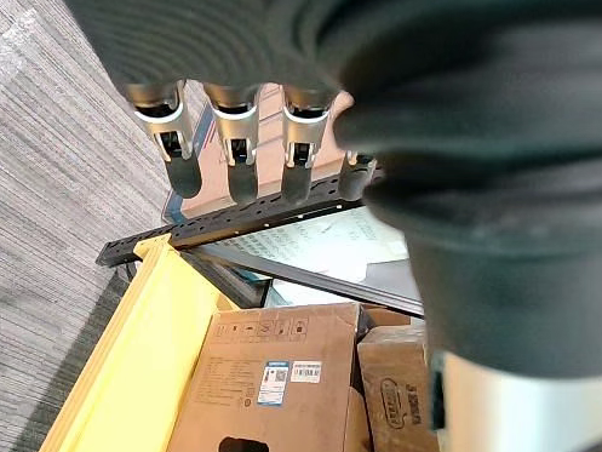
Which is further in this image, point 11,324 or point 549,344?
point 11,324

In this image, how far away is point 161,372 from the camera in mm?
510

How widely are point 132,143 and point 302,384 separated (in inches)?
24.78

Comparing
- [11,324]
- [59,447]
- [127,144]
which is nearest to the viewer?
[59,447]

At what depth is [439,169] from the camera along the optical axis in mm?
55

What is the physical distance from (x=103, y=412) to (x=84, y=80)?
2.048ft

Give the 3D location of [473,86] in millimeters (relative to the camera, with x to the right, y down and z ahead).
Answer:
(21, -17, 48)

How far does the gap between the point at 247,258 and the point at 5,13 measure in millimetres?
594

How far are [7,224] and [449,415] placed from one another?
686 millimetres

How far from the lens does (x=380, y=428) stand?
0.419 m

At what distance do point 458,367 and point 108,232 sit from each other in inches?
29.41

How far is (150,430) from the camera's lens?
0.474 meters

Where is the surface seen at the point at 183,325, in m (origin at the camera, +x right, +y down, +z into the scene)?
(-0.190, 0.161, 0.565)

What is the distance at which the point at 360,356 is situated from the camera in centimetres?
43.3

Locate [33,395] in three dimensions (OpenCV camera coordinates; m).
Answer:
(-0.410, 0.259, 0.514)

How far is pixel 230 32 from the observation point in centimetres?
7.1

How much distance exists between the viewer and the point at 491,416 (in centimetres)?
6.0

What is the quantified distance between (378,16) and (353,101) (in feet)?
0.047

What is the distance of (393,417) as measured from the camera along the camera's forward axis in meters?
0.414

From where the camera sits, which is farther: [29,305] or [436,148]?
[29,305]

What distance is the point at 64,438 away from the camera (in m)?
0.391

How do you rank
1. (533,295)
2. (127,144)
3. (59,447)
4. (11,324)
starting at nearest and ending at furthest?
(533,295) → (59,447) → (11,324) → (127,144)
